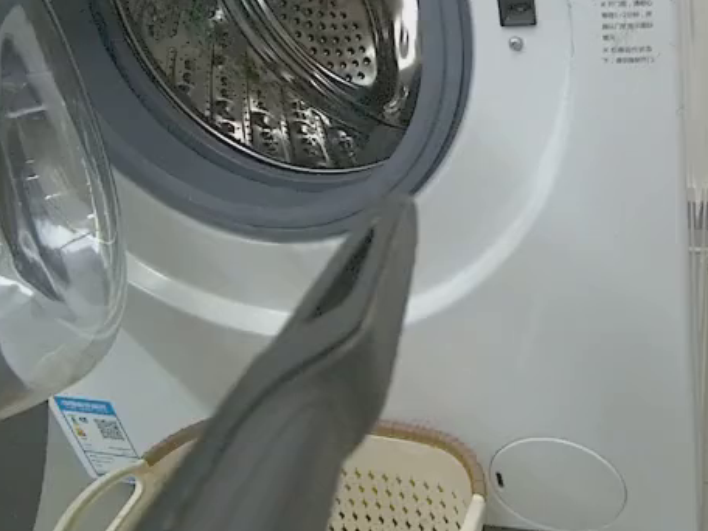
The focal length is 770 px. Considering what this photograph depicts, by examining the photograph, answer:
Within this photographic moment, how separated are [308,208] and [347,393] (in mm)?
519

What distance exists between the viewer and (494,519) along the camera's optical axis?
689 mm

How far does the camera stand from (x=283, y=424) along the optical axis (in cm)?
8.2

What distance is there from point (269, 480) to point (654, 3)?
38.3cm

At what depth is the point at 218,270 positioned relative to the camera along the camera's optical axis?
0.667m

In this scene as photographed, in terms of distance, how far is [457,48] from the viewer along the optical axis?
0.468m

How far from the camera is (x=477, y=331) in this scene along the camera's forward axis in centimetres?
56.6

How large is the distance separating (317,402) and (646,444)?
545 mm

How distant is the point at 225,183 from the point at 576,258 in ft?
0.965

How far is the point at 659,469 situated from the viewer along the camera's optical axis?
576 millimetres

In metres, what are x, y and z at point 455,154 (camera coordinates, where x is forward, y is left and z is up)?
(0.514, -0.067, 0.075)

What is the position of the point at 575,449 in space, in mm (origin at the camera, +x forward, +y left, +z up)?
(598, -171, -145)

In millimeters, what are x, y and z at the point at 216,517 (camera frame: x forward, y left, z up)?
(73, 11, -21)

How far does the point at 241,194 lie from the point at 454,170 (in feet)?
0.626

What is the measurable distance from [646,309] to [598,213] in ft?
0.264

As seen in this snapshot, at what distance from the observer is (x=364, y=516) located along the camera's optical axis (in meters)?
0.705

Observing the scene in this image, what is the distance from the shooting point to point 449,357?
593mm

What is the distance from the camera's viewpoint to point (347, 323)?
0.303 feet
